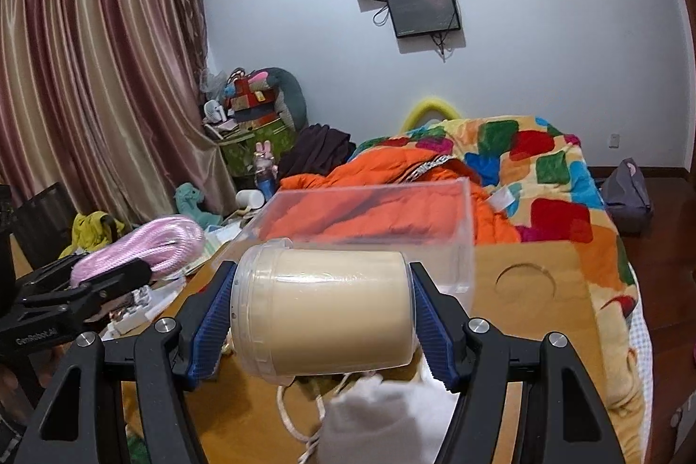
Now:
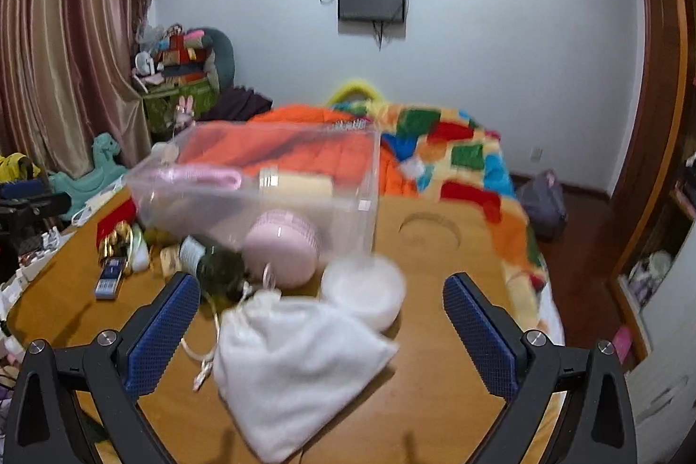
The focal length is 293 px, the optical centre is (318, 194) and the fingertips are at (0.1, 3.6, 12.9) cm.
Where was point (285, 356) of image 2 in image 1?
[387, 443]
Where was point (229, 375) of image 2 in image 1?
[333, 460]
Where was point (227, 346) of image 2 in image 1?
[330, 433]
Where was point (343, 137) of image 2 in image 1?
[429, 183]
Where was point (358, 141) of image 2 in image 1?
[445, 185]
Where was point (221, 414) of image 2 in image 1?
out of view
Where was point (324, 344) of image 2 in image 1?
[424, 428]
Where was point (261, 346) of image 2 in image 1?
[363, 434]
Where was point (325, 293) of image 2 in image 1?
[424, 374]
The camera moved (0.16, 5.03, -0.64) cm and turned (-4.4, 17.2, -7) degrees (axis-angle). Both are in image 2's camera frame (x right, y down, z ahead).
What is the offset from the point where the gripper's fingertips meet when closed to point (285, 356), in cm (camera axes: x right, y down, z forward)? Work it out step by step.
In image 1: (387, 443)
Lens distortion: too large to triangulate
Depth by eye ~ 14.6 cm
Right of the camera ~ -1.9 cm
Down from the camera ~ 9.2 cm
From the fingertips = (right, down, depth) - fingertips = (-1.9, 9.2, 14.6) - (0.1, 3.6, 12.9) = (-2.0, 5.6, 1.7) cm
Would closing now pinch that exact spot? no
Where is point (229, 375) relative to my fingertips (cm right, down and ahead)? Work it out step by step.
In image 1: (333, 460)
Lens distortion: too large to triangulate
Depth by eye ~ 13.9 cm
Right of the camera ~ -5.1 cm
Down from the camera ~ 10.4 cm
From the fingertips = (right, down, depth) - fingertips = (-5.1, 10.4, 13.9) - (0.1, 3.6, 12.9) = (-5.2, 6.8, 1.0) cm
Would closing now pinch that exact spot? no
